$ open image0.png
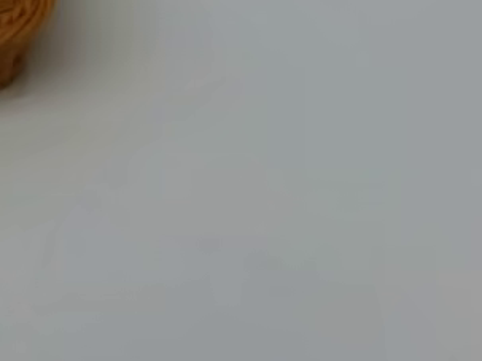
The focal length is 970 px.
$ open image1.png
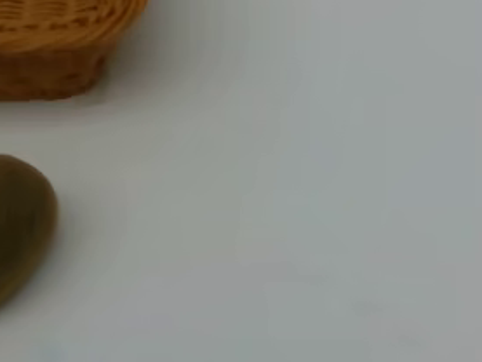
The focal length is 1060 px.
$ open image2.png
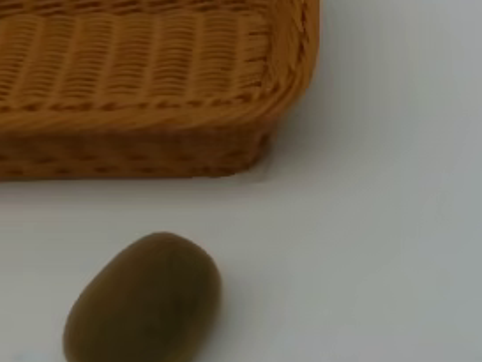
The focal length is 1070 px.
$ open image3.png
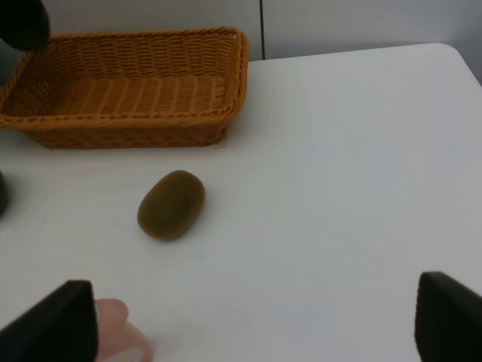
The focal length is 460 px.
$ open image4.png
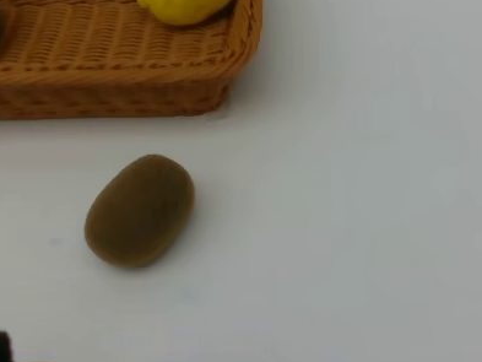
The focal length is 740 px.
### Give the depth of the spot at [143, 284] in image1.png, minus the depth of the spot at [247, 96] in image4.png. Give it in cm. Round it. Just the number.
-10

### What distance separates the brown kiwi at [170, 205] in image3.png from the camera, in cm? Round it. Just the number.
45

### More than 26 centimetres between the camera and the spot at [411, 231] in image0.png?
Yep.

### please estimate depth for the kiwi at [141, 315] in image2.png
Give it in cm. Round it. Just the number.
46

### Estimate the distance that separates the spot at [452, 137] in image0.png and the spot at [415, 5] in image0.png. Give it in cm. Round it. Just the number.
11

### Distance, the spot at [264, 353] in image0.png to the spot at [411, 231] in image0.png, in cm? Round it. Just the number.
10

